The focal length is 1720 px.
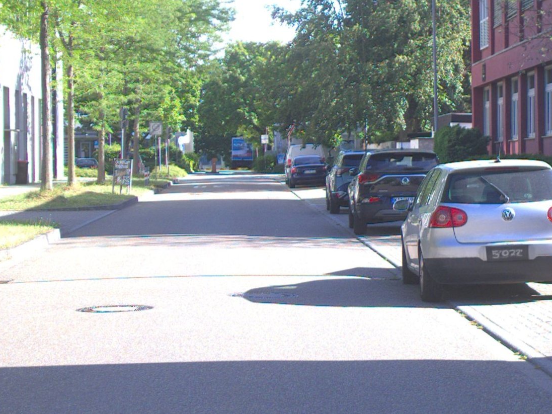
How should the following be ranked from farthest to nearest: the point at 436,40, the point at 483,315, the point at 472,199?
the point at 436,40
the point at 472,199
the point at 483,315

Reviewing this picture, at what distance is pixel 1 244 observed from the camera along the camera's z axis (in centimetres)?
2628

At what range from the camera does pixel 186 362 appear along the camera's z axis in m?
12.8

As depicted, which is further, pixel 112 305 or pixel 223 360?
pixel 112 305

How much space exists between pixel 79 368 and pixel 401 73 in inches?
2357

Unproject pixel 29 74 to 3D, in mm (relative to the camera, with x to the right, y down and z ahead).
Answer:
(-11032, -5884, 77037)

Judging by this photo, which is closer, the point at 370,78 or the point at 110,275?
the point at 110,275

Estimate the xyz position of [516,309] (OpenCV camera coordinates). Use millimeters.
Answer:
(2403, 1019, 17240)

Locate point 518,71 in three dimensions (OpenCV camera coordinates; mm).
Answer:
(7367, -4089, 52300)

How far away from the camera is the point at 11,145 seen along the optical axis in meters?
71.6

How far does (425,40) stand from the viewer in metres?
72.6

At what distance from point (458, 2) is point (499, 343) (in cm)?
5799

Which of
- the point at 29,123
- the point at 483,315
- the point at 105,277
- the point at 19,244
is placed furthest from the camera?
the point at 29,123

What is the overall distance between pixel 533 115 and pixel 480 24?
19.6m

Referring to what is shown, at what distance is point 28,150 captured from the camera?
76.7m

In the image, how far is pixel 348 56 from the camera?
237 feet

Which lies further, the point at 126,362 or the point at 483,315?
the point at 483,315

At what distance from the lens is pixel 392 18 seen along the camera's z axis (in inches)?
2820

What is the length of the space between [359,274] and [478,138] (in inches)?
1277

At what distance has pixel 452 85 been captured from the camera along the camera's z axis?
241ft

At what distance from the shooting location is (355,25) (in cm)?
7581

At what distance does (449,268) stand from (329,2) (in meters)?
58.3

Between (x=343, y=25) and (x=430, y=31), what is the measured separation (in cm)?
375
